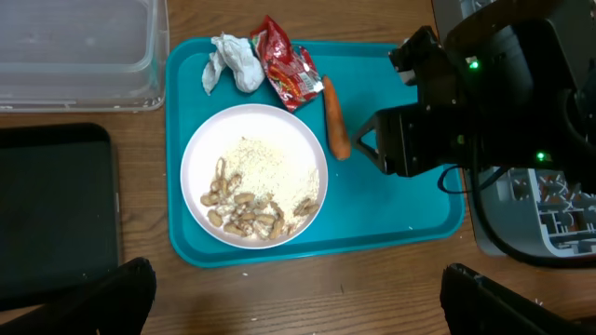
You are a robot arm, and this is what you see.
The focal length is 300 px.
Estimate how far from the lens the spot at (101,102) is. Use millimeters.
369 mm
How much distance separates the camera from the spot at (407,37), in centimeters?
50.4 cm
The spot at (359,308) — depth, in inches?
15.7 in
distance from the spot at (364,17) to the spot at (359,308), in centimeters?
44.5 cm
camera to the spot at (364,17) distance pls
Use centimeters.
49.4 cm
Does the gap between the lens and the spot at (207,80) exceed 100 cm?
no
